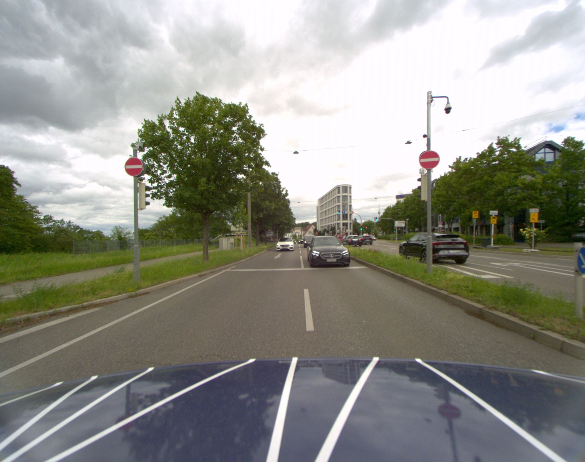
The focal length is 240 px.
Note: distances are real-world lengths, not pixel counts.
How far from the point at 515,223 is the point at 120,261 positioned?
159 feet

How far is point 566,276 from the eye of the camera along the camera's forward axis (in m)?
8.33

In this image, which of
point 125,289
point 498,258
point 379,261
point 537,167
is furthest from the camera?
point 537,167

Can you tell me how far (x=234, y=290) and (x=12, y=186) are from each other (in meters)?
32.2

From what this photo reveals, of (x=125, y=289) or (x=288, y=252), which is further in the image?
(x=288, y=252)

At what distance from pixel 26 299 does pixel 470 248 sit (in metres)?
14.0

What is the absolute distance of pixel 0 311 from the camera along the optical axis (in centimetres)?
502

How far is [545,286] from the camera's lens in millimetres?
6986

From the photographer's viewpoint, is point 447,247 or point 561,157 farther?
point 561,157

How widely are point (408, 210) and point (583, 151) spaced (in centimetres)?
4037

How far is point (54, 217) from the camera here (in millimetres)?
80288

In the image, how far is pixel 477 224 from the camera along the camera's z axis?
143ft

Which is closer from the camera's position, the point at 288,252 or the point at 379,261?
the point at 379,261

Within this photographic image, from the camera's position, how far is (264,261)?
1549 cm

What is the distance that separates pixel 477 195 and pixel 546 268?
3500 cm

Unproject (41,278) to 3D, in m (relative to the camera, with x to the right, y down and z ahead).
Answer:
(-9.72, 1.85, 9.34)

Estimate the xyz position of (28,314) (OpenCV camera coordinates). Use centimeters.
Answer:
(-539, 172, 491)

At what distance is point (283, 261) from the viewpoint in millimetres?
15436

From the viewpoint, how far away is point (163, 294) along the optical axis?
7177 millimetres

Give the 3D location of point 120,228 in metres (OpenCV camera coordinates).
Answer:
(-52.96, -0.57, 74.47)

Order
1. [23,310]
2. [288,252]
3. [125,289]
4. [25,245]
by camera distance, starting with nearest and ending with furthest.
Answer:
[23,310], [125,289], [288,252], [25,245]

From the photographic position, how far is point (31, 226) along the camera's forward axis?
3643cm

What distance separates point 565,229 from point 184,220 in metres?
48.4
